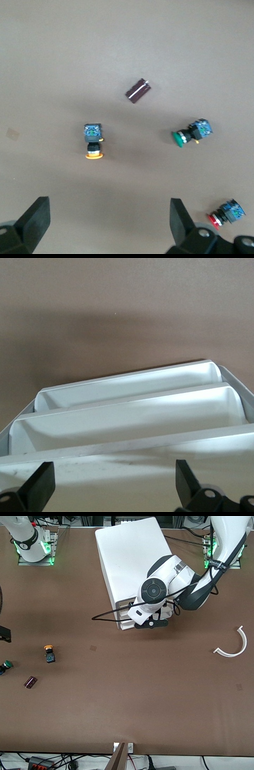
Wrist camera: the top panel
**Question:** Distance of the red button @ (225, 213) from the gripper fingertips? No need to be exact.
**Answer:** roughly 17 in

